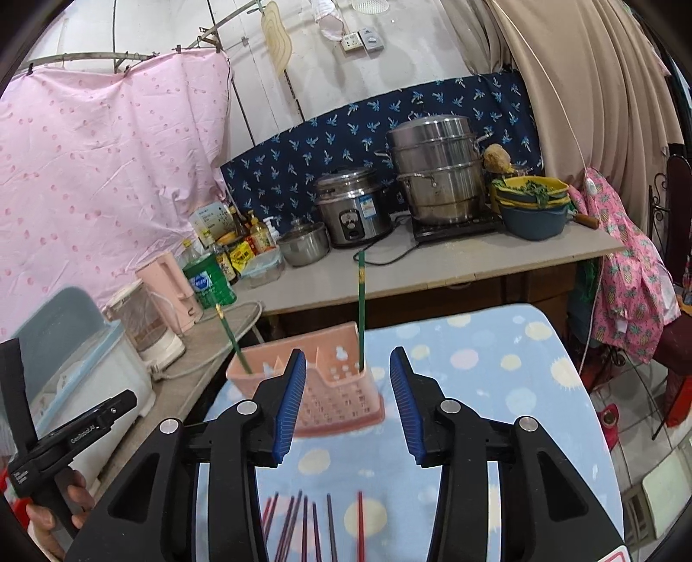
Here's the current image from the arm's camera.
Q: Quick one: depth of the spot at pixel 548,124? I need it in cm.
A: Estimated at 63.7 cm.
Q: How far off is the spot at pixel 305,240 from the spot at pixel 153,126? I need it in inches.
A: About 33.0 in.
